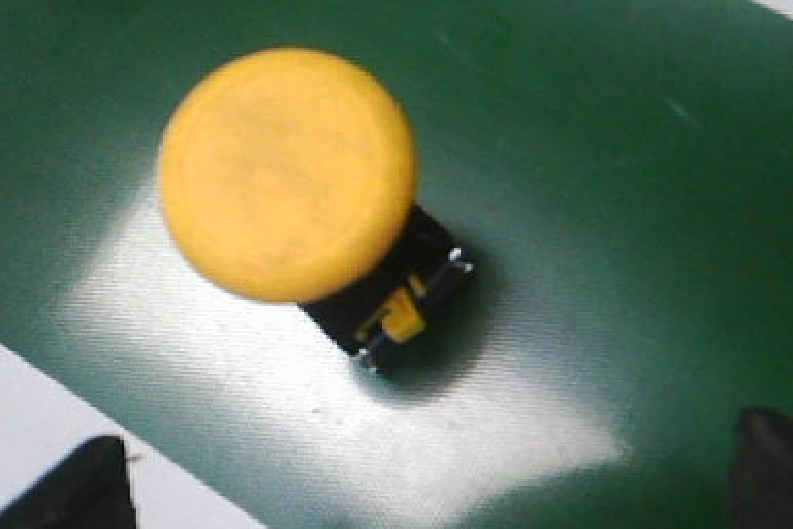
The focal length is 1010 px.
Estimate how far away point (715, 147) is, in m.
0.210
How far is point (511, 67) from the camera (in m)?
0.220
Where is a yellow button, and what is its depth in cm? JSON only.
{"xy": [286, 176], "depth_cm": 14.0}
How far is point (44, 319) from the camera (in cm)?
21.8
